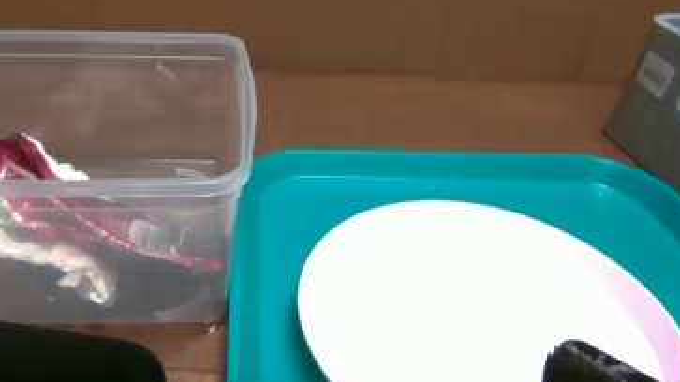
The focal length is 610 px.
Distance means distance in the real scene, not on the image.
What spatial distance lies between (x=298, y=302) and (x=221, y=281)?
0.040 metres

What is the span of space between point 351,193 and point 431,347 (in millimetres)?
143

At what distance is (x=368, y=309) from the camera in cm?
33.4

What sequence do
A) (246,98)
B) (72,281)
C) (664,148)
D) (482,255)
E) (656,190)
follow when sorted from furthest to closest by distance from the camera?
(664,148) → (656,190) → (482,255) → (246,98) → (72,281)

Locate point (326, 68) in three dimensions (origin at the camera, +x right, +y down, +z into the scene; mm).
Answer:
(-15, -128, 630)

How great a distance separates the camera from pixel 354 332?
0.318m

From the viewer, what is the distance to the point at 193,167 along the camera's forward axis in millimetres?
447

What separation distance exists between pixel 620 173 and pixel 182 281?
0.335 metres

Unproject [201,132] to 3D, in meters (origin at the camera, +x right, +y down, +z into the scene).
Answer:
(-0.102, -0.043, 0.438)

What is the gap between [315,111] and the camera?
547mm

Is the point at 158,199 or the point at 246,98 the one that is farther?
the point at 246,98

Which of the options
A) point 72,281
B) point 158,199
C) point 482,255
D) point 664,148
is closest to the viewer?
point 158,199

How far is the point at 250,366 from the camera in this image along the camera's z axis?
296 millimetres

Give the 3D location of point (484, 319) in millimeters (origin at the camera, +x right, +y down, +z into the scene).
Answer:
(75, 68, 341)

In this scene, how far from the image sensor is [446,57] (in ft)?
2.068

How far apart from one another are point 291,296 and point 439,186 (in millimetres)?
160

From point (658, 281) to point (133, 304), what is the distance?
30.5cm

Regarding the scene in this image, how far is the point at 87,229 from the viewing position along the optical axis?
0.267m

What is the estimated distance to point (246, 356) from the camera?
0.299 metres

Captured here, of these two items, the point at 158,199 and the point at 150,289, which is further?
the point at 150,289

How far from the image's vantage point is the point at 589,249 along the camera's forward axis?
0.373 metres

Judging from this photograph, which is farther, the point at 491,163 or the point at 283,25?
the point at 283,25

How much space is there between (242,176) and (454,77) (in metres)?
0.419
